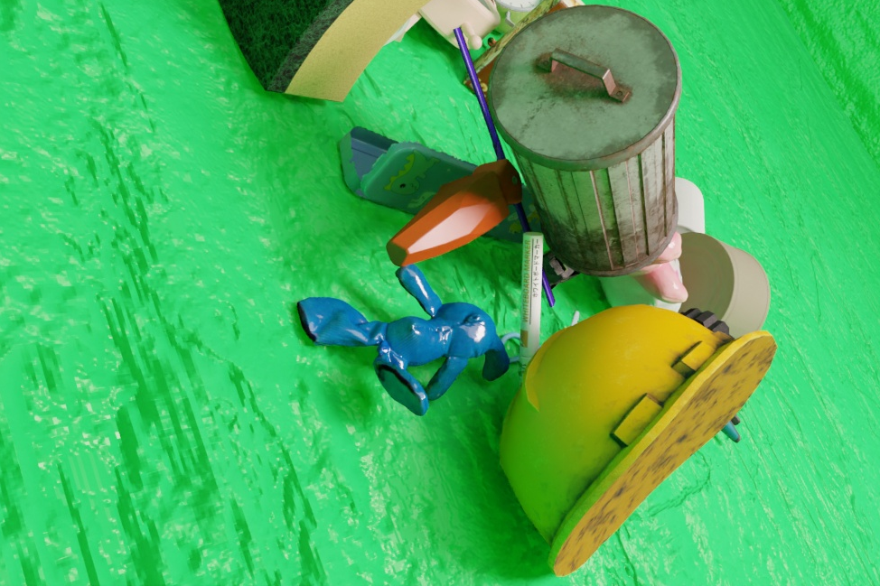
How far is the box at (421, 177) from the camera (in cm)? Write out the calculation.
Edges: (339, 159), (516, 214)
Actual span across the view ≈ 16.1 cm
Apparent span = sqrt((516 - 339)^2 + (214 - 159)^2) = 185 px
Focal length ≈ 830 px
Depth = focal length * actual span / apparent span = 830 * 16.1 / 185 = 72.2 cm
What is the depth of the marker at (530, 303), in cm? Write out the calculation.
Edges: (529, 231), (524, 374)
Actual span across the view ≈ 11.5 cm
Apparent span = sqrt((529 - 524)^2 + (374 - 231)^2) = 143 px
Depth = focal length * actual span / apparent span = 830 * 11.5 / 143 = 66.7 cm
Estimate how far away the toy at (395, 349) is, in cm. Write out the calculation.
Edges: (298, 303), (509, 364)
Actual span across the view ≈ 15.9 cm
Apparent span = sqrt((509 - 298)^2 + (364 - 303)^2) = 220 px
Depth = focal length * actual span / apparent span = 830 * 15.9 / 220 = 60.0 cm
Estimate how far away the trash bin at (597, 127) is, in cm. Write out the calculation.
Edges: (588, 4), (588, 275)
Actual span across the view ≈ 20.6 cm
Apparent span = 275 - 4 = 271 px
Depth = focal length * actual span / apparent span = 830 * 20.6 / 271 = 63.1 cm
